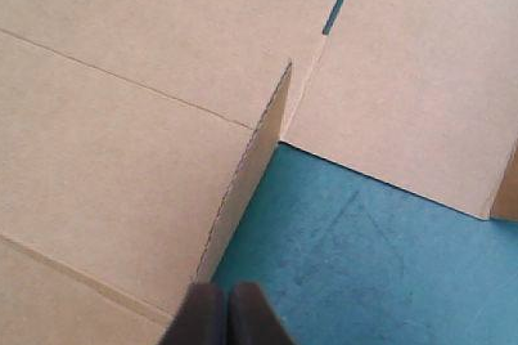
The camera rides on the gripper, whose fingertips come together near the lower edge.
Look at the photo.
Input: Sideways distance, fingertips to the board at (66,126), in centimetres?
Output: Left: 8.4 centimetres.
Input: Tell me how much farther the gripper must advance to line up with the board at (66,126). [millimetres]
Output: 226 millimetres.
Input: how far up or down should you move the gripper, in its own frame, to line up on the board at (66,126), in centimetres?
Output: Down: 3.1 centimetres.
